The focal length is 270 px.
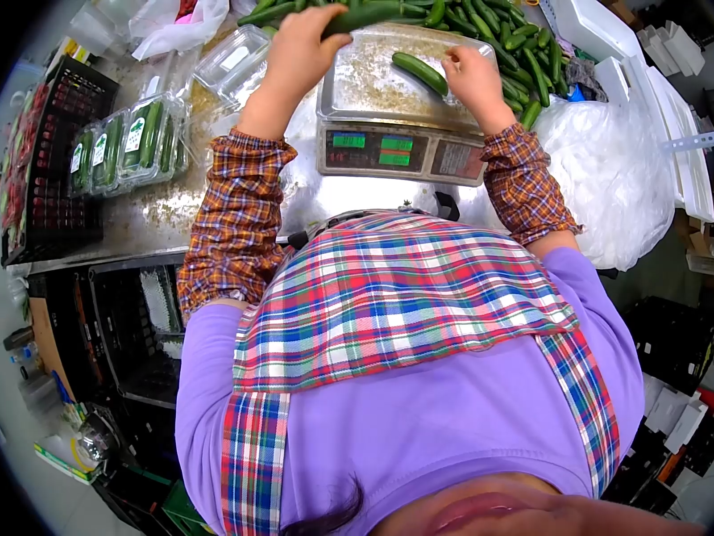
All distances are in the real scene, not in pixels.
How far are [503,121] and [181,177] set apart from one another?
1.984 ft

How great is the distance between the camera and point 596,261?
366 millimetres

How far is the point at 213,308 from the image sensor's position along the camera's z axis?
0.23m

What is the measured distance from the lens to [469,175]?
0.48m

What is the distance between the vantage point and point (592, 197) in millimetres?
351

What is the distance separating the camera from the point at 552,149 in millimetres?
388

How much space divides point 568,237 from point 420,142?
29.2 cm

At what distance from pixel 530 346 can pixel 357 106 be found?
414mm

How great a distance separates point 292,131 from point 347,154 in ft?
0.45

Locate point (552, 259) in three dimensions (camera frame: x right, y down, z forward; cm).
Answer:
(21.3, -1.0, 24.4)

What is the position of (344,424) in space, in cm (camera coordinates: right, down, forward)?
(-0.8, 8.9, 13.9)

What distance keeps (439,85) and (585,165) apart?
324mm

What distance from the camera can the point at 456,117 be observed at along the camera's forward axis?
40.2 cm

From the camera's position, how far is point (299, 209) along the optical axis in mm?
510

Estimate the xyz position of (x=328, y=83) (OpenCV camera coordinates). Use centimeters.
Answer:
(-5.4, -30.8, 38.1)

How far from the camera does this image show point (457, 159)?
457 millimetres

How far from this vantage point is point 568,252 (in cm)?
24.6

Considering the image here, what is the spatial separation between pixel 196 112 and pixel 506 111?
0.60 m
